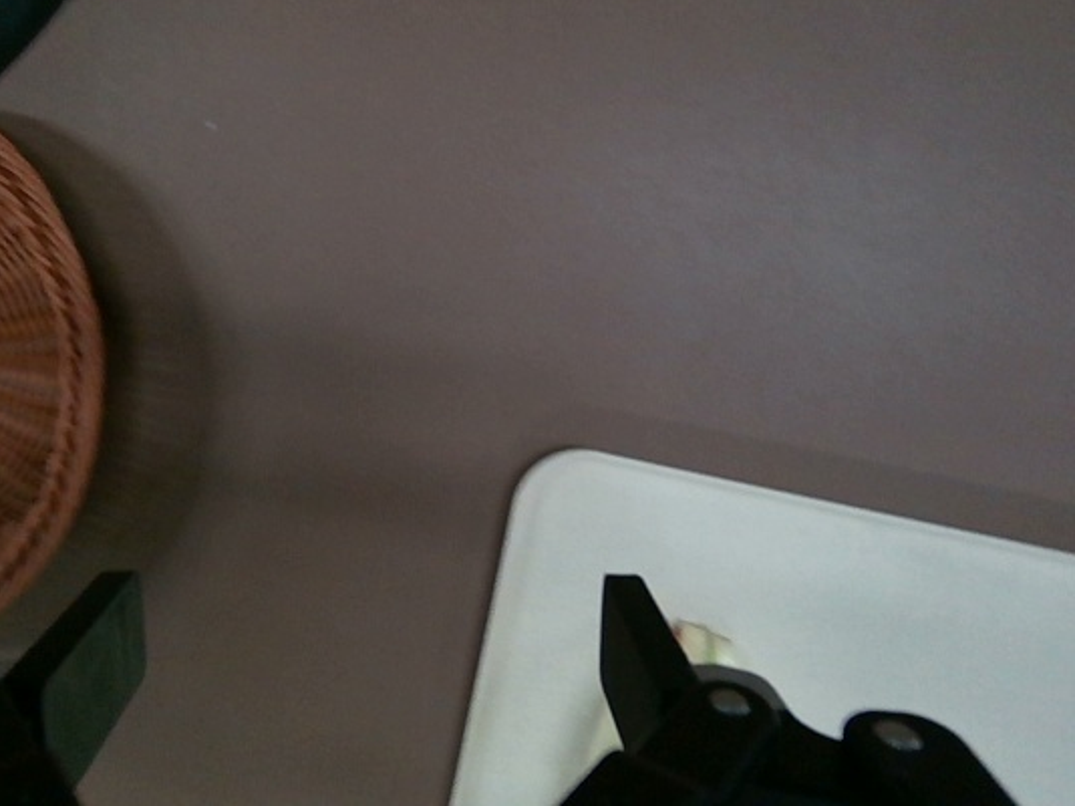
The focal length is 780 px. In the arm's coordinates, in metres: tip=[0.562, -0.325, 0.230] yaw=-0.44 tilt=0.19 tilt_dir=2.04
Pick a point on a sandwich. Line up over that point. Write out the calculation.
Sandwich: at (705, 643)
Going straight down, the gripper lands at: (479, 415)
Gap right in the picture ≈ 0.110 m
Gap up in the picture ≈ -0.111 m
Picture right, in the arm's axes = (cos(yaw), sin(yaw)) = (cos(-0.44), sin(-0.44)) = (0.905, -0.426)
Picture up, in the arm's axes = (-sin(yaw), cos(yaw)) = (0.426, 0.905)
Move = gap right × picture right + gap up × picture up = 0.110 × (0.905, -0.426) + (-0.111) × (0.426, 0.905) = (0.052, -0.147) m
Goal = tip + move = (0.562, -0.325) + (0.052, -0.147) = (0.614, -0.472) m
Distance to move = √(0.052² + (-0.147)²) = 0.156 m
Lined up before the move (within 0.02 m)? 0.156 ≥ 0.02, so no
